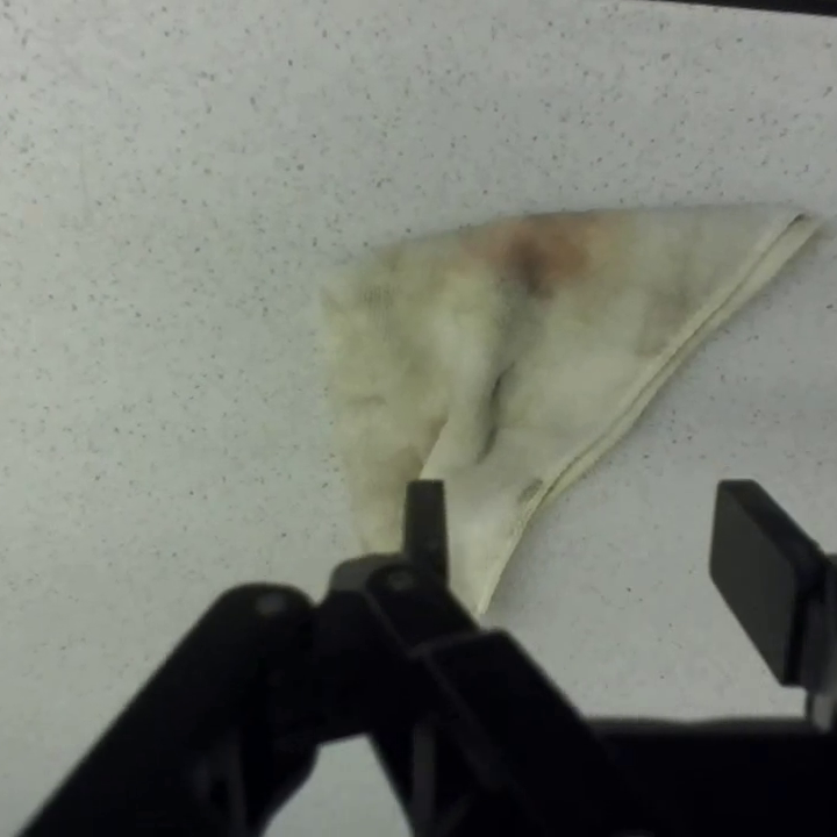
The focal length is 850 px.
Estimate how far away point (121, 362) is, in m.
0.380
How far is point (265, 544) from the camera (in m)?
0.429
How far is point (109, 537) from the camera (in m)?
0.426
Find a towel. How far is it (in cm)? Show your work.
Location: (515, 327)
Opposite edges: (421, 238), (633, 423)
Size in the image = √((633 - 421)² + (423 - 238)²) = 281 px
Physical size ≈ 13.0 cm
Depth = focal length × physical size / size in the image = 850 × 13.0 / 281 = 39.3 cm
